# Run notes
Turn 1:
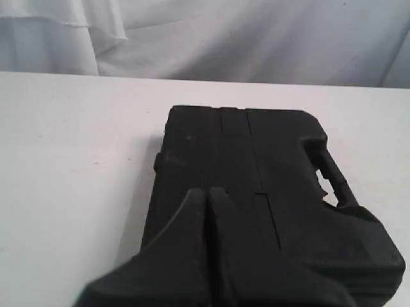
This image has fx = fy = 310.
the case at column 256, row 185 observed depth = 12.2 in
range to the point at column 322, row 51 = 34.2 in
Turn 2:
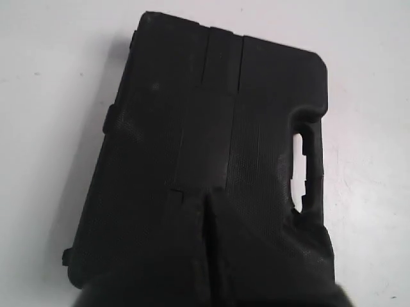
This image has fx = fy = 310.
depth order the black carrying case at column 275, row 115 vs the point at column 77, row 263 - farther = the black carrying case at column 275, row 115
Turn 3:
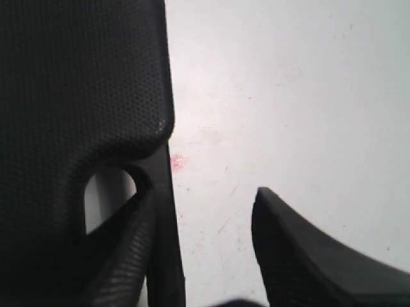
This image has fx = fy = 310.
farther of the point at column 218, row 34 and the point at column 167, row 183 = the point at column 218, row 34
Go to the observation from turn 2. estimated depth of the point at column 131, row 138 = 10.5 in
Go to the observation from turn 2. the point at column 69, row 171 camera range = 12.0 in
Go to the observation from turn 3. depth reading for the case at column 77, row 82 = 4.4 in
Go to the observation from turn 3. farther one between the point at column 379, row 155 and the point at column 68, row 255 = the point at column 379, row 155
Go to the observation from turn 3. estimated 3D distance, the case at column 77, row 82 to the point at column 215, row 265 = 5.1 in
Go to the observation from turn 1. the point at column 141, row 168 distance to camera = 16.4 in
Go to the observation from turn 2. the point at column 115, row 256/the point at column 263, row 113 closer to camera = the point at column 115, row 256
